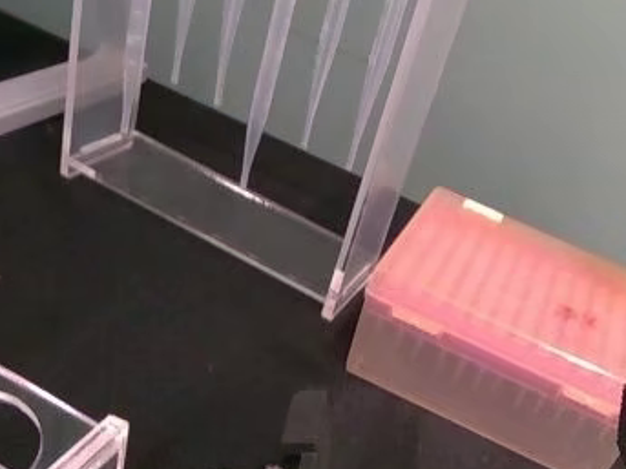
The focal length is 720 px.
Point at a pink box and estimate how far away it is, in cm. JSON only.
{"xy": [500, 327], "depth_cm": 26.9}
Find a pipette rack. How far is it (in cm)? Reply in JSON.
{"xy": [221, 205], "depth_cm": 36.1}
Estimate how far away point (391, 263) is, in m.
0.282
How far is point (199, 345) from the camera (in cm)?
28.6
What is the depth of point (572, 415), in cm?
27.3
